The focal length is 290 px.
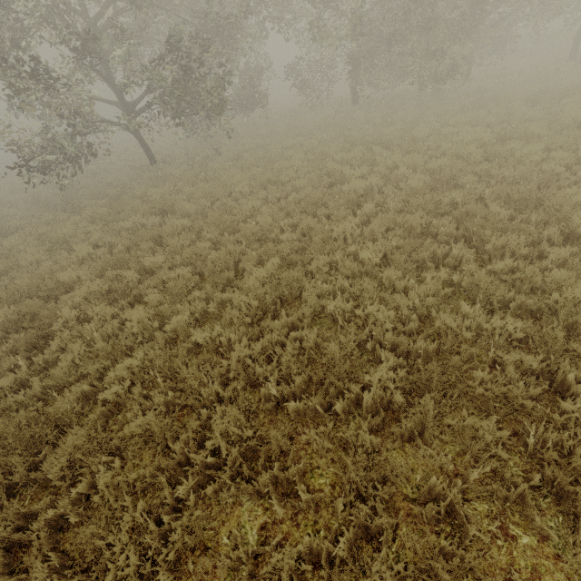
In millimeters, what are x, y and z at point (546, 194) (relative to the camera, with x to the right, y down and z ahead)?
(5316, -1992, 6043)

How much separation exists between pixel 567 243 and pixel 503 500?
4803 mm

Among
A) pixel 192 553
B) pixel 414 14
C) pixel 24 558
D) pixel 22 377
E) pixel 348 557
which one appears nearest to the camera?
pixel 348 557

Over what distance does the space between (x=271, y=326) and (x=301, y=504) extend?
239 centimetres

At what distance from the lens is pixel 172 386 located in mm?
4145

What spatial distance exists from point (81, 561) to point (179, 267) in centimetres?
536

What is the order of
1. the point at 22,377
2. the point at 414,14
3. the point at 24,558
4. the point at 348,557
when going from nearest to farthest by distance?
the point at 348,557 → the point at 24,558 → the point at 22,377 → the point at 414,14

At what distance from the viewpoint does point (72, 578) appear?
2.71m

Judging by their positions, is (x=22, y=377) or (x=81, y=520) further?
(x=22, y=377)

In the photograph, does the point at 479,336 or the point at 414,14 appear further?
the point at 414,14

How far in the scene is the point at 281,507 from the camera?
2920 mm

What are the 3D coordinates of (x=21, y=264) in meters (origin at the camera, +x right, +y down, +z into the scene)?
(-7.62, -0.73, 8.22)

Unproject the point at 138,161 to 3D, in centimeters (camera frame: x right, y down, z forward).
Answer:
(-1044, -889, 1995)

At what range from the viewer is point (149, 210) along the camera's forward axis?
996 cm

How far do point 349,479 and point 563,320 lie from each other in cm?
344

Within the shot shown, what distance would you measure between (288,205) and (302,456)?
21.7 ft

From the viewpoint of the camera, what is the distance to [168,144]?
77.3 feet

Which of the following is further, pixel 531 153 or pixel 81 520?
pixel 531 153

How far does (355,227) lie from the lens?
20.2 feet

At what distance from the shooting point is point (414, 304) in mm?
4492

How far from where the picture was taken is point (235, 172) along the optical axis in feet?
40.5

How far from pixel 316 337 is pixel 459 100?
732 inches

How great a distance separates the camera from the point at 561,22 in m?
33.9
